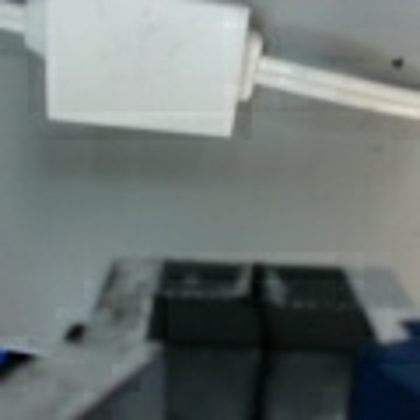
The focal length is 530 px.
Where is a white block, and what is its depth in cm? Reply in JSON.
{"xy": [169, 64], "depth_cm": 12.0}
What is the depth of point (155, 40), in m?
0.118
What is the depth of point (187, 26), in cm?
11.6
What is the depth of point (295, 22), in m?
0.138
